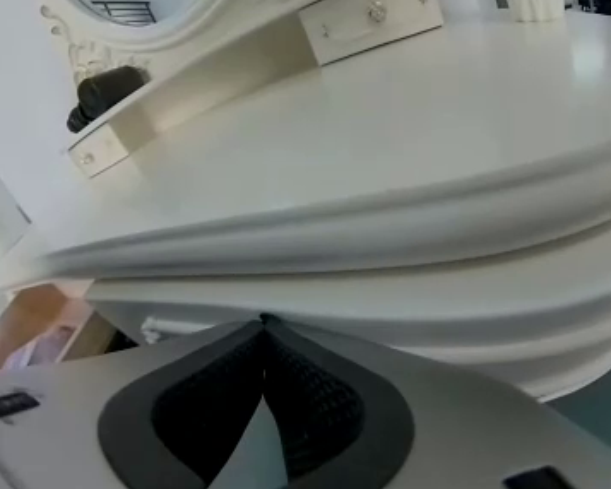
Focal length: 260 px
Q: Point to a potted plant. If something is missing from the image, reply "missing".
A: missing
Q: Work out how far the tabletop seen at x=437, y=183 is from the camera's viewpoint. If something is missing from the image, reply "missing".
A: About 6.7 cm
